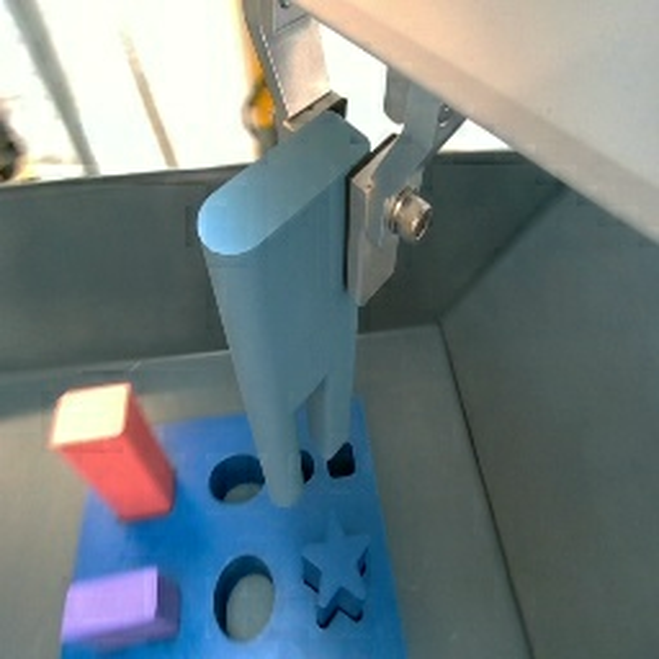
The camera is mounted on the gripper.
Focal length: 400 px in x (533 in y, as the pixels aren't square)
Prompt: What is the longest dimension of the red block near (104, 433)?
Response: The physical length of the red block near (104, 433) comes to roughly 98 mm.

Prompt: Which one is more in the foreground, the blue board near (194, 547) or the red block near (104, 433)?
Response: Between the blue board near (194, 547) and the red block near (104, 433), the lens is nearest to the red block.

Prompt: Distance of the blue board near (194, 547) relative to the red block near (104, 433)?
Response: The Euclidean distance from the red block near (104, 433) to the blue board near (194, 547) measures 107 mm.

